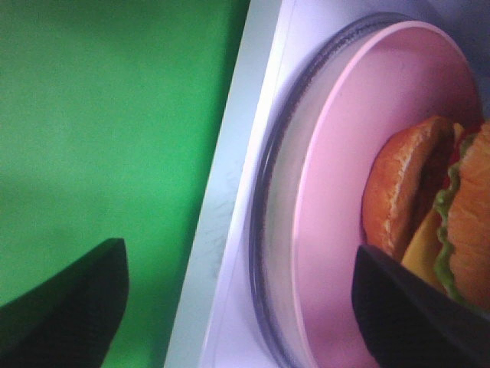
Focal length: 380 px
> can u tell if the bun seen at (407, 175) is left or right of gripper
right
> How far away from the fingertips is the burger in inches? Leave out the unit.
5.4
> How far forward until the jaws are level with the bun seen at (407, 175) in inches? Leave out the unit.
3.4
